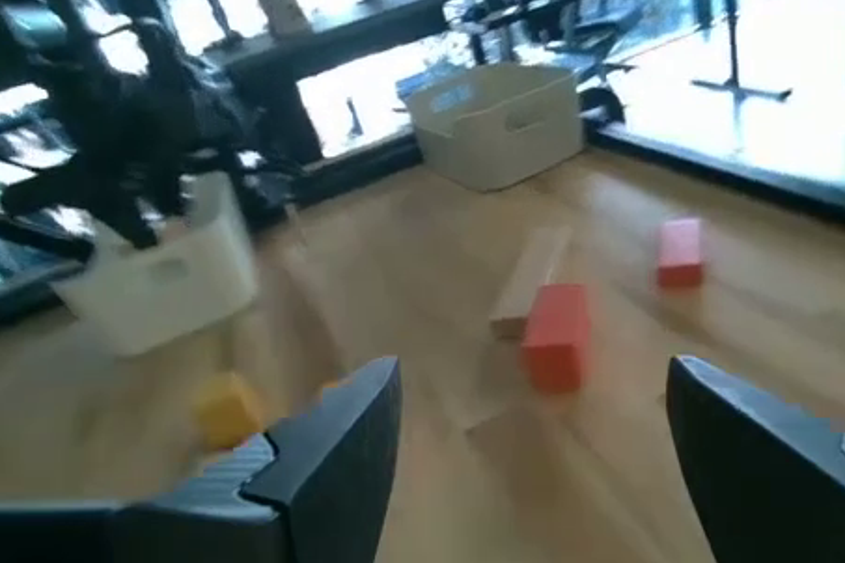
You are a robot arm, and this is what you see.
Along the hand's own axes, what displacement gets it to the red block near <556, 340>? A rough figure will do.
Go 3 cm right, 9 cm down and 20 cm forward.

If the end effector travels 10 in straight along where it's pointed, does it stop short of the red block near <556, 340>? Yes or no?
No.

